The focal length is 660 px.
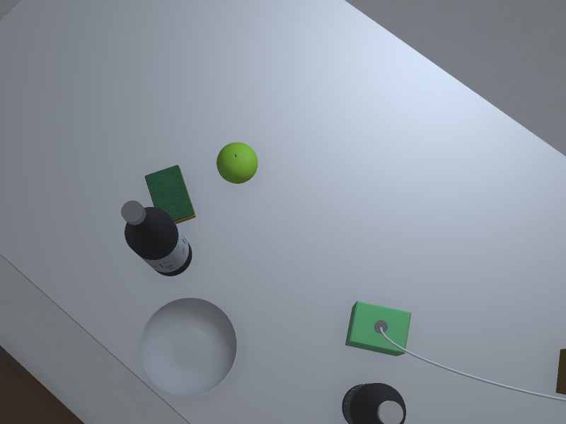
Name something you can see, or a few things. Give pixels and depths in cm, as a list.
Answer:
- sponge [170,193]: 118.1 cm

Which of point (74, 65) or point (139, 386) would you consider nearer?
point (74, 65)

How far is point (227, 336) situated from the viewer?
1122mm

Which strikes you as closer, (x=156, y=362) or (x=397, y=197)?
(x=156, y=362)

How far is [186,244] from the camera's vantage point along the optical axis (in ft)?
3.65

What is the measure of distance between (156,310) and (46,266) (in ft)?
0.76

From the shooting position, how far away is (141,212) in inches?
34.91

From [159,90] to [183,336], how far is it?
470 mm

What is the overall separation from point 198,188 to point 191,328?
256 mm

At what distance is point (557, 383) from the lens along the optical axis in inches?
43.60

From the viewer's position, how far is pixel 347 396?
1.06 m

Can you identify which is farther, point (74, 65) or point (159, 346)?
point (74, 65)

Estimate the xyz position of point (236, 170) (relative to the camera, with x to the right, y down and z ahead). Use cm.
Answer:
(-8.1, -7.2, 115.3)

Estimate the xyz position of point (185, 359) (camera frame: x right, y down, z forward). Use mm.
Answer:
(-166, 252, 1126)

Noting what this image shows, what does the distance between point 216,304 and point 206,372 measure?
0.12 meters

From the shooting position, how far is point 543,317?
3.750 feet

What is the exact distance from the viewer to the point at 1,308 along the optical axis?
6.319 ft

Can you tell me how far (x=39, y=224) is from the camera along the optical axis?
119.5 cm
